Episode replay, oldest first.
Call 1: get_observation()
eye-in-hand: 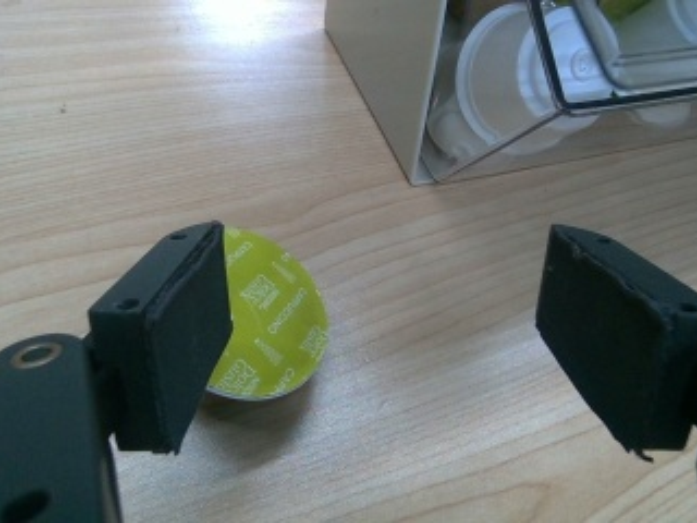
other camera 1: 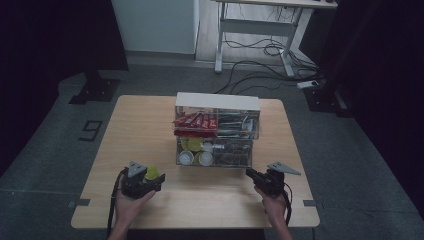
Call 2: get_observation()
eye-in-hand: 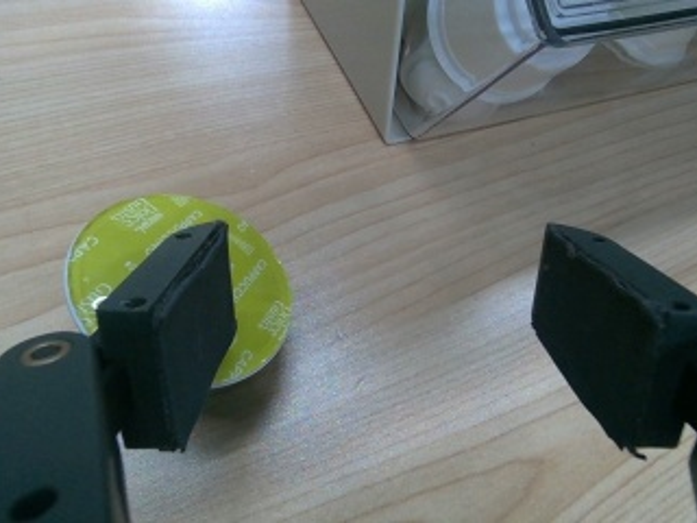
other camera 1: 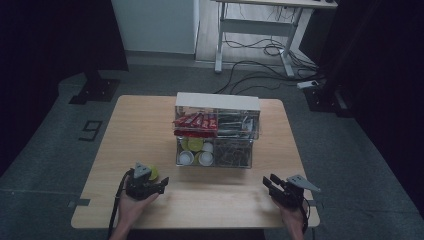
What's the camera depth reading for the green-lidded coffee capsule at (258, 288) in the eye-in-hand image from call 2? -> The distance from the camera to the green-lidded coffee capsule at (258, 288) in the eye-in-hand image from call 2 is 12.5 cm.
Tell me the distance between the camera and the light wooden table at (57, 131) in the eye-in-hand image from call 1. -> Measured from the camera, the light wooden table at (57, 131) in the eye-in-hand image from call 1 is 19.9 cm away.
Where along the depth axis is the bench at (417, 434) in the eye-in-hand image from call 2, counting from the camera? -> The distance between the camera and the bench at (417, 434) in the eye-in-hand image from call 2 comes out to 13.5 cm.
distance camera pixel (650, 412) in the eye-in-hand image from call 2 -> As far as I can tell, pixel (650, 412) in the eye-in-hand image from call 2 is 7.2 cm from the camera.
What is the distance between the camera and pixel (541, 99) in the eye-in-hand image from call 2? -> The depth at pixel (541, 99) in the eye-in-hand image from call 2 is 20.7 cm.
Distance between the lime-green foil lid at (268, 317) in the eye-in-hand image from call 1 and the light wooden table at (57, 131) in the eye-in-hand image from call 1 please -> The segment joining the lime-green foil lid at (268, 317) in the eye-in-hand image from call 1 and the light wooden table at (57, 131) in the eye-in-hand image from call 1 has a length of 14.1 cm.
